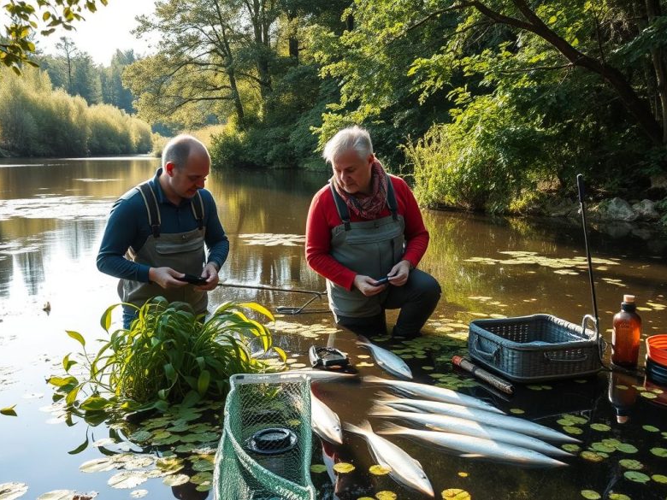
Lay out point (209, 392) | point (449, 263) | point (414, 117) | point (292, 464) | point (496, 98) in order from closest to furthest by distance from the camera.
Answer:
point (292, 464)
point (209, 392)
point (449, 263)
point (496, 98)
point (414, 117)

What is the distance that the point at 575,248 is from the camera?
27.0ft

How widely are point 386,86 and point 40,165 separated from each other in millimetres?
28962

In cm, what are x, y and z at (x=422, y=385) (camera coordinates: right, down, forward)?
(51, 78, 336)

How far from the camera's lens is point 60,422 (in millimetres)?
3173

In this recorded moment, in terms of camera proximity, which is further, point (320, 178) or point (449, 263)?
point (320, 178)

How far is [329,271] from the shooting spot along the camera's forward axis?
13.4 feet

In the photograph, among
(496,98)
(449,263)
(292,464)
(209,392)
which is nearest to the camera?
(292,464)

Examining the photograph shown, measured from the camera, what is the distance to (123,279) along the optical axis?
3.70 m

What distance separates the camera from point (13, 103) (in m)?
46.9

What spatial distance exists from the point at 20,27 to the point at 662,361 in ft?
13.1

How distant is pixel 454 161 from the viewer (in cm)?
1208

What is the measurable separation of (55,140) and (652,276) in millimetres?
54353

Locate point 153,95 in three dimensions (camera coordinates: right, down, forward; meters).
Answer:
(-10.66, -9.18, 35.27)

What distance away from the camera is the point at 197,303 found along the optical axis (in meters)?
3.99

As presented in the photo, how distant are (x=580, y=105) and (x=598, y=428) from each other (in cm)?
992

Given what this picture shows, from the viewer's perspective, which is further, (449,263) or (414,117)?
(414,117)

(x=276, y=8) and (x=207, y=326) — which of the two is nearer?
(x=207, y=326)

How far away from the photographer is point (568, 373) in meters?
3.42

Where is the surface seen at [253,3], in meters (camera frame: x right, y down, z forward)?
(-4.60, -14.20, 34.10)

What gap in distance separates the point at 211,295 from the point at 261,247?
2.77 m

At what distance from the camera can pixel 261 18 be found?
33775 millimetres

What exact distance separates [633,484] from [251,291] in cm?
433
